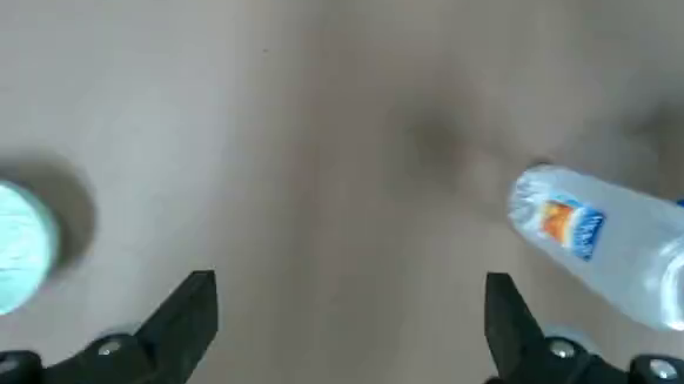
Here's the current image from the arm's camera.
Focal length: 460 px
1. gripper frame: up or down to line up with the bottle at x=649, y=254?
For pointing at the bottle at x=649, y=254, the required vertical shift in the gripper's own frame is down.
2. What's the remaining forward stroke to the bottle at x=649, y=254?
The fingertips would draw even with the bottle at x=649, y=254 after a forward move of 15 cm.
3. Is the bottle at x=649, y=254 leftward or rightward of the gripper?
In this image, the bottle at x=649, y=254 sits on the gripper's right.
